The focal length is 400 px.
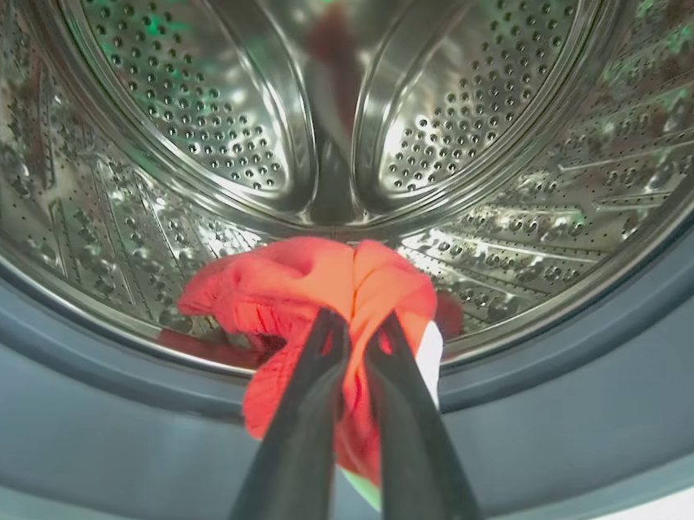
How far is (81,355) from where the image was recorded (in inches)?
7.44

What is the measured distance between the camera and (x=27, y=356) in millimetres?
176

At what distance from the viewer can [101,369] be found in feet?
0.616

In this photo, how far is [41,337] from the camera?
186mm

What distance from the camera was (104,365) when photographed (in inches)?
7.45
